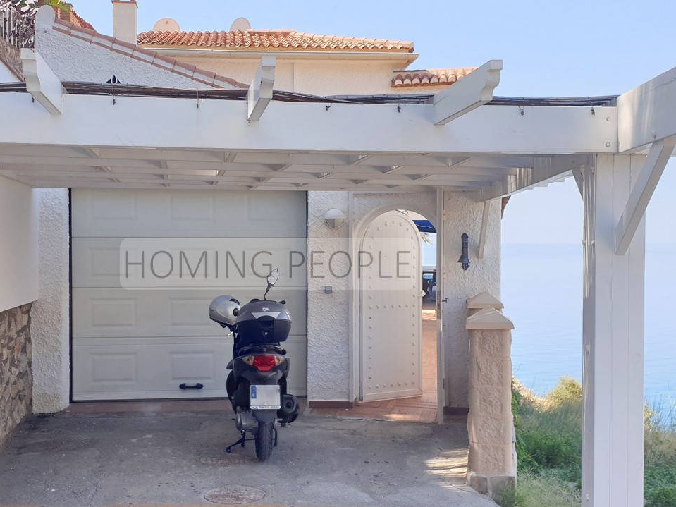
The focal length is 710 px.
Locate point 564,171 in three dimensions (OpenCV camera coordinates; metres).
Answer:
(1.43, -0.52, 4.69)

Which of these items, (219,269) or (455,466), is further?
(219,269)

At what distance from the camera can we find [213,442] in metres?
6.97

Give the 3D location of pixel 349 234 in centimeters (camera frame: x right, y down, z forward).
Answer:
(14, -23, 857)

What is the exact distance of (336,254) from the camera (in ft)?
28.1

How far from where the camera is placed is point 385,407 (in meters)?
8.70

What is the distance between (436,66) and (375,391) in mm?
10027

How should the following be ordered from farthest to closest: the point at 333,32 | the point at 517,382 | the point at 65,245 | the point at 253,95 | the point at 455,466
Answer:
1. the point at 333,32
2. the point at 517,382
3. the point at 65,245
4. the point at 455,466
5. the point at 253,95

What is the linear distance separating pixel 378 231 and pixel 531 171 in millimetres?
3529

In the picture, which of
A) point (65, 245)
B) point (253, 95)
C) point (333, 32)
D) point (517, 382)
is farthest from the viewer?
point (333, 32)

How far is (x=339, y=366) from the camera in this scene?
8.53m

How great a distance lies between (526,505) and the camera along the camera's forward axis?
572 centimetres

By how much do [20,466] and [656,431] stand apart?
7591 millimetres

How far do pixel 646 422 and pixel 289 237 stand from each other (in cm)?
525

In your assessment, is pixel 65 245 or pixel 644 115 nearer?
pixel 644 115

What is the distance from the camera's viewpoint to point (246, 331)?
21.6 feet

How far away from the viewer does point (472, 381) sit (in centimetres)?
607

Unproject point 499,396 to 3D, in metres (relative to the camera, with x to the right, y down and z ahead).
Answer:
(1.30, 1.16, 5.93)

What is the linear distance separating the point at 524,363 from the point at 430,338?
1.83 m

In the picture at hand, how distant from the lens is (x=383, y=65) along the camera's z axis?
15382 millimetres

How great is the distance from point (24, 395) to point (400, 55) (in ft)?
34.3

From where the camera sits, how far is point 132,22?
1294 centimetres

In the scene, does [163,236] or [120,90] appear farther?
[163,236]
